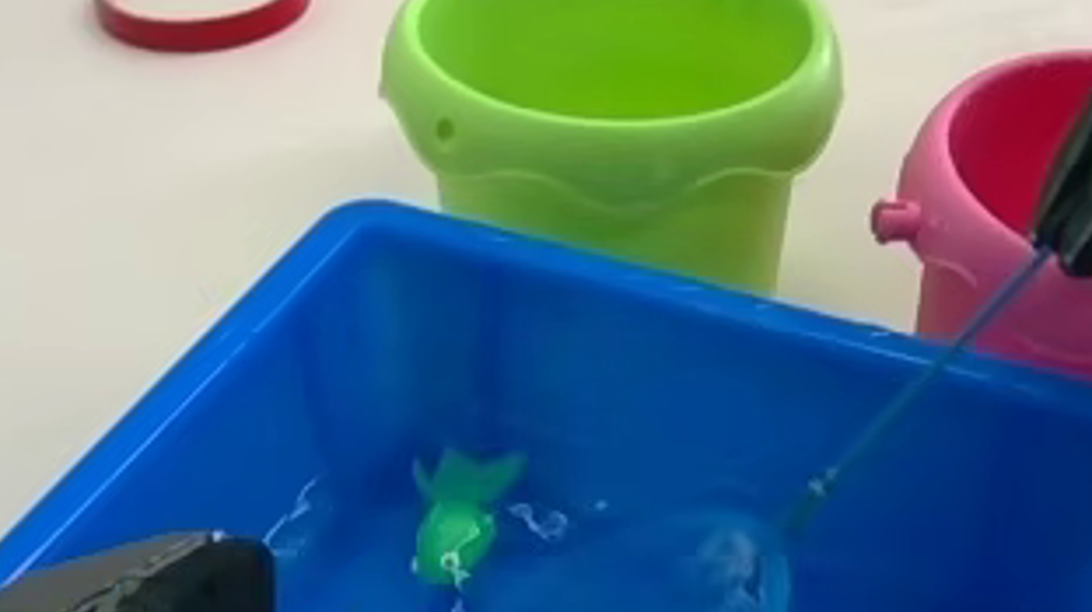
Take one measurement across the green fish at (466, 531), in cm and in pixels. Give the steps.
Real span ≈ 3.0 cm
Endpoints: (464, 583), (469, 461)
Span in pixels = √((469 − 464)² + (583 − 461)²) = 122 px
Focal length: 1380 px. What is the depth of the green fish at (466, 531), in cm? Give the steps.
Depth = focal length × real span ÷ span in pixels = 1380 × 3.0 ÷ 122 = 33.9 cm
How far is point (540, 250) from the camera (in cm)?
29.7
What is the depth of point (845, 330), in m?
0.276
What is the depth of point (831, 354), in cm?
27.4
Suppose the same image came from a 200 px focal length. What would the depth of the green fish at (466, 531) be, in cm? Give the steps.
Depth = focal length × real span ÷ span in pixels = 200 × 3.0 ÷ 122 = 4.9 cm
